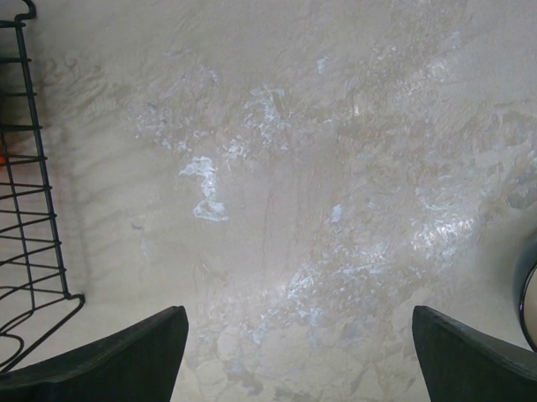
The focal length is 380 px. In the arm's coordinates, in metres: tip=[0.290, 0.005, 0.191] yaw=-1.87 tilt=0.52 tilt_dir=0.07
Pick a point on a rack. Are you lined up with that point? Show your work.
Rack: pixel (2, 300)
Spot straight below the gripper: (342, 206)
Error right in the picture ≈ -0.371 m
Error up in the picture ≈ -0.119 m
Picture right, in the arm's axes = (cos(yaw), sin(yaw)) = (cos(-1.87), sin(-1.87)) = (-0.295, -0.956)
Picture up, in the arm's axes = (-sin(yaw), cos(yaw)) = (0.956, -0.295)
Move = error right * picture right + error up * picture up = -0.371 * (-0.295, -0.956) + (-0.119) * (0.956, -0.295) = (-0.004, 0.390) m
Target = tip + move = (0.290, 0.005) + (-0.004, 0.390) = (0.286, 0.395) m
Distance to move = sqrt((-0.004)^2 + 0.390^2) = 0.390 m
Lined up (within 0.02 m)? 0.390 >= 0.02, so no
